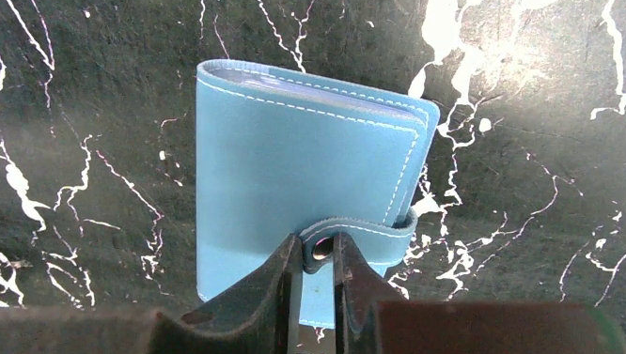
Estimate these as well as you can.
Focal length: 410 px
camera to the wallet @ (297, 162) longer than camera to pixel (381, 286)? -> yes
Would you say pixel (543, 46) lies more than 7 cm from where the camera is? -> yes
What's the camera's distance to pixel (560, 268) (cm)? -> about 16.3 cm
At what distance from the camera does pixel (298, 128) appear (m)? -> about 0.125 m
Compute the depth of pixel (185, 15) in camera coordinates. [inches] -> about 5.3 in
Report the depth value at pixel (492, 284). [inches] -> about 6.8 in
